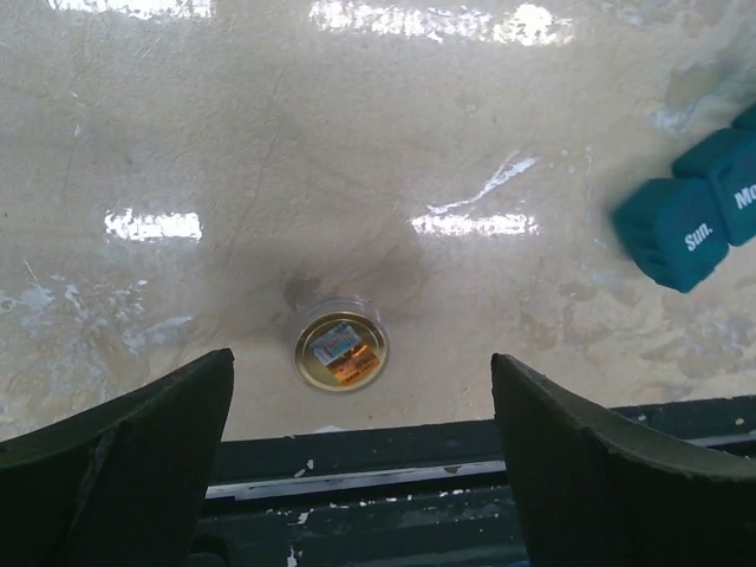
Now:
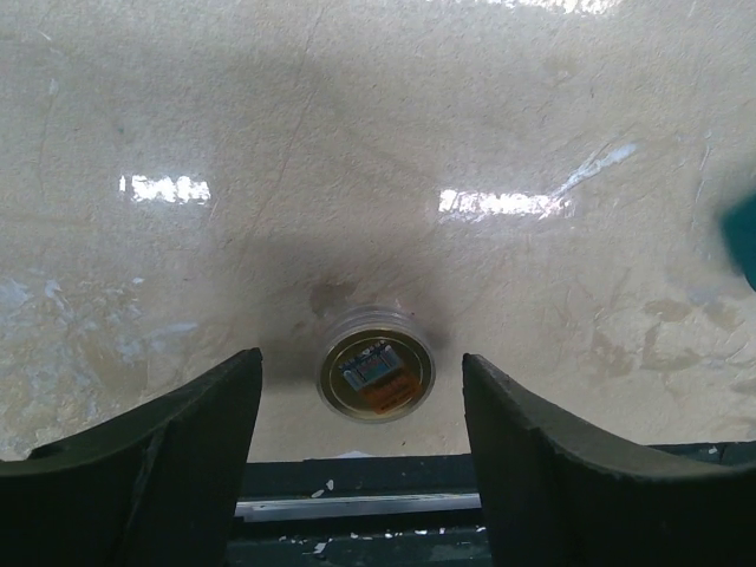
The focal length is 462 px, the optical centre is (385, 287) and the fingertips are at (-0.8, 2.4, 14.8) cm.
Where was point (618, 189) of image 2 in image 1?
[524, 194]
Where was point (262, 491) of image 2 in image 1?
[250, 474]
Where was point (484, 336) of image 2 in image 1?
[430, 318]
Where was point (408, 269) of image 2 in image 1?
[362, 265]
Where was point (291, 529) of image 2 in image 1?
[277, 503]
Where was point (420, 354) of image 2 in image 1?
[376, 333]
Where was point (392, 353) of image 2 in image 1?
[353, 332]
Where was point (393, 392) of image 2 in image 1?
[356, 366]
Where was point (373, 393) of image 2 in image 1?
[339, 367]
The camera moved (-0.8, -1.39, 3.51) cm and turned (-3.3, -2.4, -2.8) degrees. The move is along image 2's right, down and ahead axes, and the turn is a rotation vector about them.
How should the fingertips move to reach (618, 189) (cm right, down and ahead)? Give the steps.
Match in image 1: (524, 194)
Lens distortion: small
Corrected for the turn = (524, 194) rotated by (3.3, 2.4, 2.8) degrees = (553, 172)
Parallax in x = 553 - 618 = -65 px
Pixels from centre = 553 - 385 = 168 px
Depth = (focal length * move right - pixels from centre * move ahead) / parallax = (462 * (-0.8) - 168 * 3.51) / (-65) = (-369.6 - 589.68) / (-65) = -959.28 / (-65) = 14.8 cm
Right of the camera = (x - centre x) * depth / focal length = (618 - 385) * 14.8 / 462 = 7.5 cm
Down from the camera = (y - centre y) * depth / focal length = (189 - 287) * 14.8 / 462 = -3.1 cm
Offset = (right, down, depth) - fingertips = (7.5, -3.1, 14.8) - (-0.8, 2.4, 14.8) = (8.3, -5.5, 0.0) cm
Between the fingers? no
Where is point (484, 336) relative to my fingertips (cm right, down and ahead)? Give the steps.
Match in image 1: (430, 318)
Lens distortion: small
Corrected for the turn = (430, 318) rotated by (3.3, 2.4, 2.8) degrees = (449, 294)
Parallax in y = 294 - 336 = -42 px
Pixels from centre = 294 - 287 = 7 px
Depth = (focal length * move down - pixels from centre * move ahead) / parallax = (462 * (-1.39) - 7 * 3.51) / (-42) = (-642.18 - 24.57) / (-42) = -666.75 / (-42) = 15.9 cm
Right of the camera = (x - centre x) * depth / focal length = (484 - 385) * 15.9 / 462 = 3.4 cm
Down from the camera = (y - centre y) * depth / focal length = (336 - 287) * 15.9 / 462 = 1.7 cm
Offset = (right, down, depth) - fingertips = (3.4, 1.7, 15.9) - (-0.8, 2.4, 14.8) = (4.2, -0.7, 1.1) cm
Between the fingers? maybe
